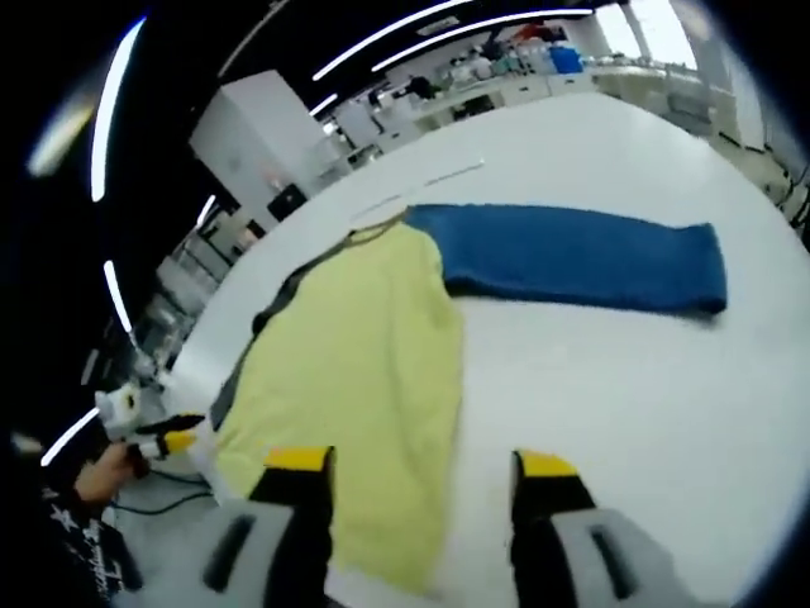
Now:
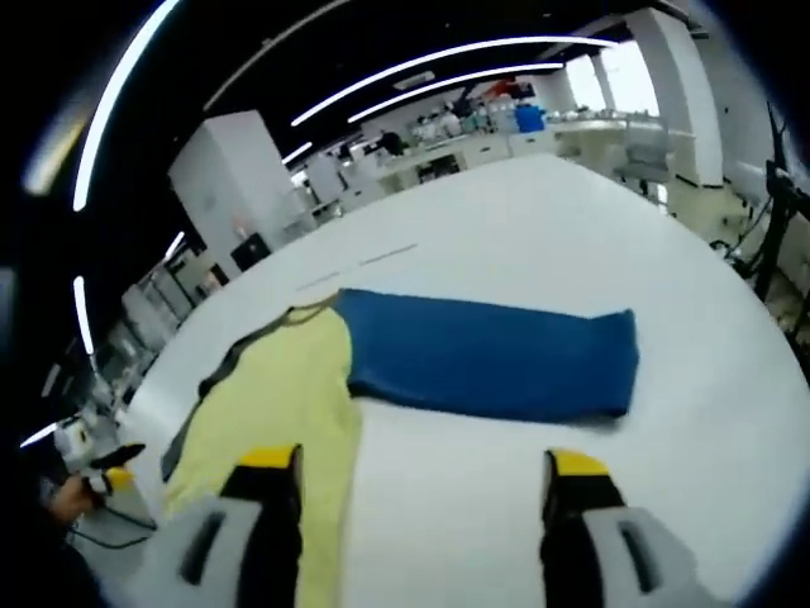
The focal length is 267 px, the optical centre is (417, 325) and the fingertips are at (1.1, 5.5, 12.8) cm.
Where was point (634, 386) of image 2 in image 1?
[727, 288]
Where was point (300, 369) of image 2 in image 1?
[377, 281]
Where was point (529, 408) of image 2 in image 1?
[633, 300]
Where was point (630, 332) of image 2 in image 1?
[714, 242]
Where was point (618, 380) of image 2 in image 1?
[712, 280]
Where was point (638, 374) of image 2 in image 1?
[728, 278]
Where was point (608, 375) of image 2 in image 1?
[701, 275]
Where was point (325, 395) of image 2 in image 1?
[413, 302]
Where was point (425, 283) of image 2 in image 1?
[498, 197]
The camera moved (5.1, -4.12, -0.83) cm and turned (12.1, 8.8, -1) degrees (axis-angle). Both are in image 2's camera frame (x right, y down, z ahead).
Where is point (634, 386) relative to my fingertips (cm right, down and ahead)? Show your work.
Match in image 1: (727, 288)
Lens distortion: too large to triangulate
Depth ≈ 13.3 cm
Right of the camera ≈ 14.7 cm
Down from the camera ≈ 4.2 cm
From the fingertips = (right, down, depth) − fingertips = (14.7, 4.2, 13.3) − (1.1, 5.5, 12.8) = (13.6, -1.3, 0.5) cm
Between the fingers? no
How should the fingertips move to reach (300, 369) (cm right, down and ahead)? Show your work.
Match in image 1: (377, 281)
Lens distortion: too large to triangulate
Depth ≈ 29.5 cm
Right of the camera ≈ -14.1 cm
Down from the camera ≈ 5.2 cm
From the fingertips = (right, down, depth) − fingertips = (-14.1, 5.2, 29.5) − (1.1, 5.5, 12.8) = (-15.2, -0.3, 16.7) cm
Between the fingers? no
